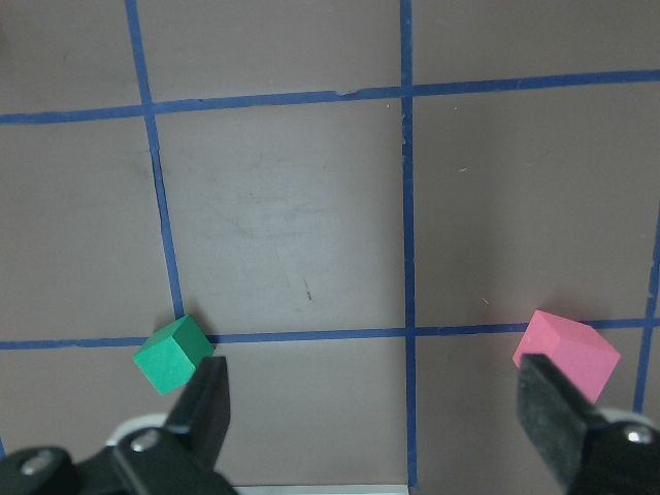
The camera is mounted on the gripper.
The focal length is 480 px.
Question: Is pixel column 638, row 111 less than 20cm out from the lens? Answer yes or no.
Answer: No

Question: From where this photo was taken, how far away is pixel column 266, row 370 (centimeters)? Use a full sentence.
Answer: From the viewpoint of this photo, pixel column 266, row 370 is 51.8cm away.

Question: From where this photo was taken, how far away is pixel column 75, row 272 (centimeters)? Use a full sentence.
Answer: As far as I can tell, pixel column 75, row 272 is 49.5cm from the camera.

Question: If I'm looking through this camera, how far away is pixel column 220, row 287 (centimeters)? Tell me briefly.
Answer: From the lens, pixel column 220, row 287 is about 49.4cm away.

